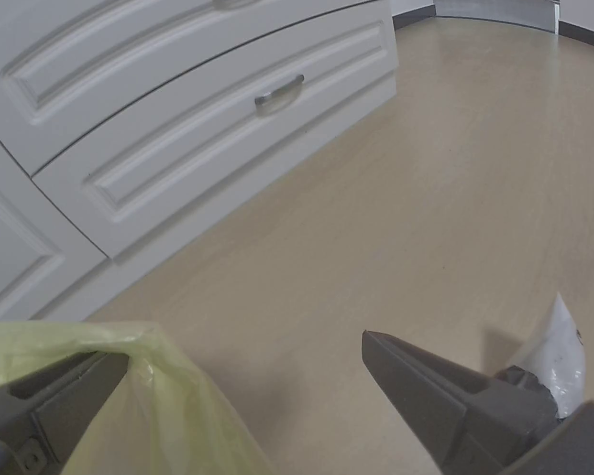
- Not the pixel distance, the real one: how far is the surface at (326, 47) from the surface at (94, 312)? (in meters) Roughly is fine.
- about 0.68 m
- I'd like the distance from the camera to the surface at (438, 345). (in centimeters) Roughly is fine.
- about 25 cm
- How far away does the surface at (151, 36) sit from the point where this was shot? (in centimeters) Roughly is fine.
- about 22 cm
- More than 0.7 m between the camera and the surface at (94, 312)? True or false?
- false
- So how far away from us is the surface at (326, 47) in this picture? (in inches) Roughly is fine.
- about 16 in
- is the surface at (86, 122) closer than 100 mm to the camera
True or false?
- false
